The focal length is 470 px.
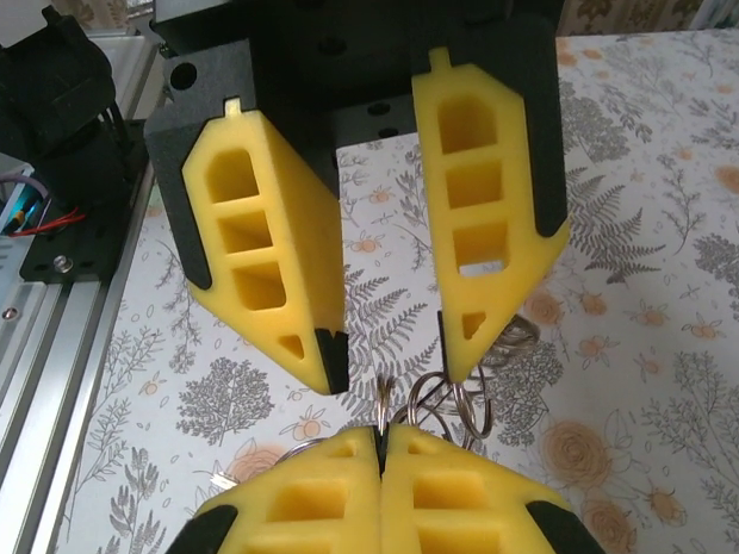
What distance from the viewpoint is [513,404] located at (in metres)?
0.306

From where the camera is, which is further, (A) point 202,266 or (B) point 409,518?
(A) point 202,266

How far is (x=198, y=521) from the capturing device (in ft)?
0.202

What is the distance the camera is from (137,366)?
326 mm

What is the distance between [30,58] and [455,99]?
0.339 m

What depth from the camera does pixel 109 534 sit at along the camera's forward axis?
265 millimetres

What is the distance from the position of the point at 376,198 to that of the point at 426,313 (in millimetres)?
127

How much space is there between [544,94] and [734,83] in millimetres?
613

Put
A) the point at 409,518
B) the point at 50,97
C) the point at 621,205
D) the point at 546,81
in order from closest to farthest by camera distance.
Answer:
1. the point at 409,518
2. the point at 546,81
3. the point at 50,97
4. the point at 621,205

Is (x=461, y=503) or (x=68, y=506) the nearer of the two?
(x=461, y=503)

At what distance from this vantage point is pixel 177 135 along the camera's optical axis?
96mm

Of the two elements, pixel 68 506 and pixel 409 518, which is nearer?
pixel 409 518

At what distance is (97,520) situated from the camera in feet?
0.883

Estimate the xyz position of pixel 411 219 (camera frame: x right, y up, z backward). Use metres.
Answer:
(0.037, 0.050, -0.403)

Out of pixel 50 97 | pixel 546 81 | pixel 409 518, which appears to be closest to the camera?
pixel 409 518

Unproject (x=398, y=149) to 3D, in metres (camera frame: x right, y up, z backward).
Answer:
(0.029, 0.126, -0.459)

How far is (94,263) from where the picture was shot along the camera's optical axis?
0.368 meters

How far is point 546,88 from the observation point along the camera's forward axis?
83mm

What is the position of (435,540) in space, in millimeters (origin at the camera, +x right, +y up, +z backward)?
(8, -33, -58)

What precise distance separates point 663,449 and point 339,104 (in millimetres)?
294

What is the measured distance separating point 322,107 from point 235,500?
0.101 meters

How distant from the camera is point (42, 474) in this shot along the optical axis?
28.5cm

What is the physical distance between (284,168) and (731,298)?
0.391m
